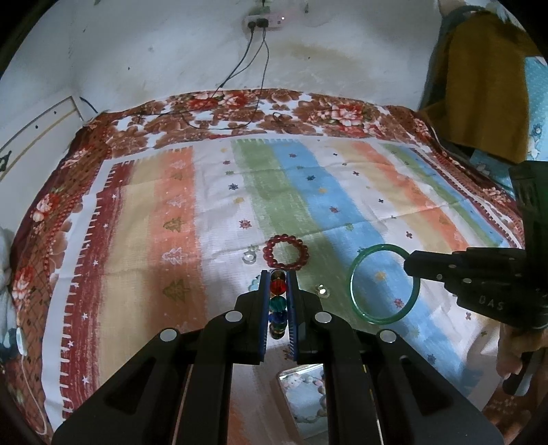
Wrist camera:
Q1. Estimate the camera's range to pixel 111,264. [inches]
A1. It's roughly 10.9 inches from the lens.

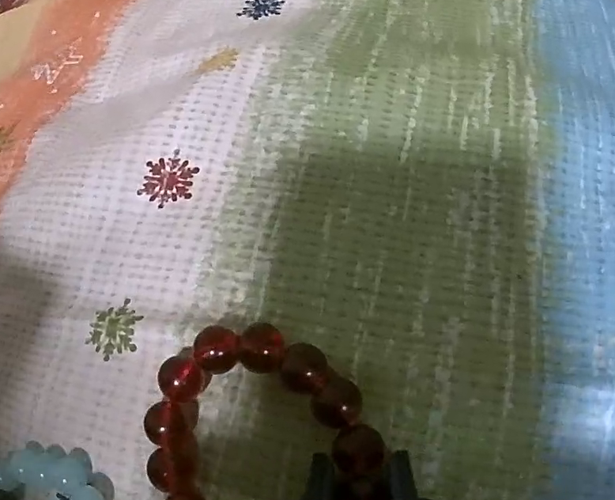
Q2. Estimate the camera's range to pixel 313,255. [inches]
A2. It's roughly 5.9 inches from the lens.

